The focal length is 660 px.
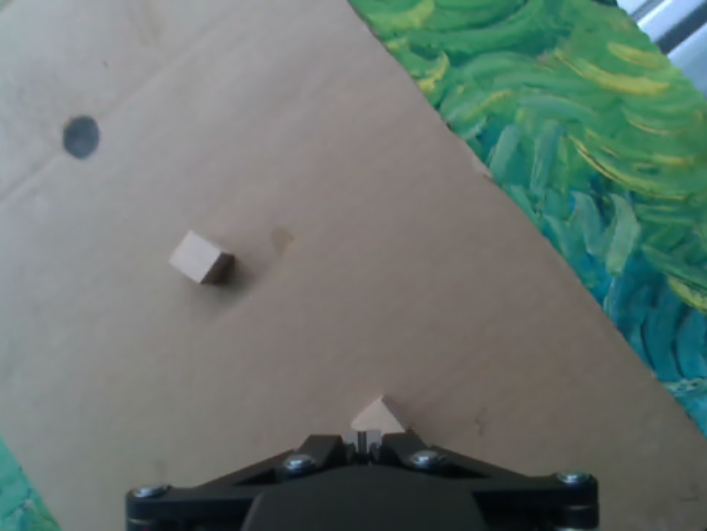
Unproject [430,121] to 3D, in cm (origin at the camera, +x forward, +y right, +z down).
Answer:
(34.0, 4.0, -7.4)

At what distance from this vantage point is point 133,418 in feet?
1.16

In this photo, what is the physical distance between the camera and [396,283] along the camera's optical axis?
33.7 centimetres

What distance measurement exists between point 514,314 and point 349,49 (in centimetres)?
16.1

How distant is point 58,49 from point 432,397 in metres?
0.27

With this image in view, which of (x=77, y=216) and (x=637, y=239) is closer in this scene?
(x=637, y=239)

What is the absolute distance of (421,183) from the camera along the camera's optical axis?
1.110ft

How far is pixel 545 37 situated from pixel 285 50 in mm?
135

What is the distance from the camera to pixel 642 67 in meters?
0.33

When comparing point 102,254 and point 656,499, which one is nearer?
point 656,499

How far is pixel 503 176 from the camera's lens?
33.7 cm

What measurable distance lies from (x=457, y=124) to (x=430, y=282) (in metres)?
0.08

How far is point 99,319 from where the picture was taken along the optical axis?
0.36 meters

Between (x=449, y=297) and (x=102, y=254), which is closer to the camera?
(x=449, y=297)

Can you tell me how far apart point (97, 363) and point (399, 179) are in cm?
18.6

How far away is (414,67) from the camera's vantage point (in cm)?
34.7

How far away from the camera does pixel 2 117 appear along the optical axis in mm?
370

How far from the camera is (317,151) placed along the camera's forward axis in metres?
0.35

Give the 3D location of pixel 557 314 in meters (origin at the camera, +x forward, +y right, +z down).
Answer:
(0.327, 0.101, 0.024)

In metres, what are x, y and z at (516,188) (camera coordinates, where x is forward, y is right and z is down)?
(0.336, 0.083, -0.039)

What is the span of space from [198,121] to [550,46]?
7.36 inches
